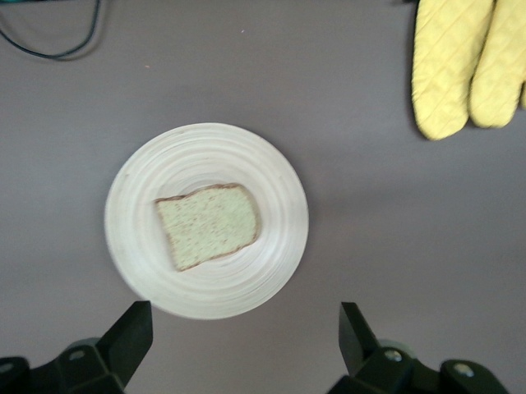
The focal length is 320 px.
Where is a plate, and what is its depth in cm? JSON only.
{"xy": [191, 158], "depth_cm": 48.0}
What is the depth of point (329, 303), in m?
0.559
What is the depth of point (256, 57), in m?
0.495
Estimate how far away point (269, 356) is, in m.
0.560
